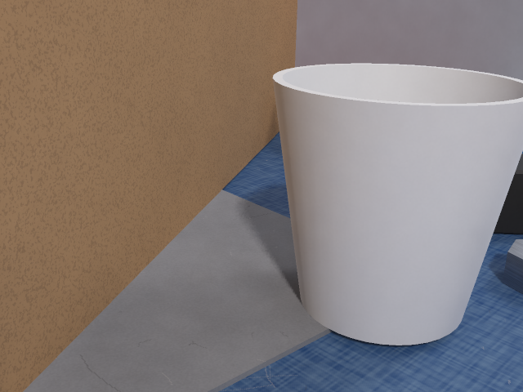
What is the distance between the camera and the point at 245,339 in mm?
189

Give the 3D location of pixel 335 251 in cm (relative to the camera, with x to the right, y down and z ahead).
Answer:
(2.2, 1.7, 17.9)

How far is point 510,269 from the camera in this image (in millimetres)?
228

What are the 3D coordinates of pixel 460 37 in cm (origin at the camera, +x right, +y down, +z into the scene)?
(148.8, -118.3, 441.6)

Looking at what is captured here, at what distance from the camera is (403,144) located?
0.507 feet

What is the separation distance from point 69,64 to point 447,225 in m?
0.12

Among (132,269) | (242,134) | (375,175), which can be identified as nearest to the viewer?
(375,175)

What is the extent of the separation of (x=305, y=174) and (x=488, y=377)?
0.267ft

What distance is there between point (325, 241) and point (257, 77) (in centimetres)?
21.3

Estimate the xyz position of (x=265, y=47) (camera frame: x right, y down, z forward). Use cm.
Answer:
(0.2, -9.6, 38.3)

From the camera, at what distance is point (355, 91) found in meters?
0.22

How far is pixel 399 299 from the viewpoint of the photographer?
0.18 meters

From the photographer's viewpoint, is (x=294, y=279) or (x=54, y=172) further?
(x=294, y=279)

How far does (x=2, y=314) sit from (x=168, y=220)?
0.11m

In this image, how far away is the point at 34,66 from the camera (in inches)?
6.01

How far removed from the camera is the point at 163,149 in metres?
0.24

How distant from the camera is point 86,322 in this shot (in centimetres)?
19.3

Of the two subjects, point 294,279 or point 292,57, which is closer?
point 294,279

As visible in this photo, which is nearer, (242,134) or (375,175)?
(375,175)

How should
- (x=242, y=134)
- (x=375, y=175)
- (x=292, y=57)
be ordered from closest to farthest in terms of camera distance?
(x=375, y=175), (x=242, y=134), (x=292, y=57)

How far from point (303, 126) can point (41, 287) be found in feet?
0.29

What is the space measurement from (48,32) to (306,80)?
0.09 metres

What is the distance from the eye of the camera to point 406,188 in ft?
0.53
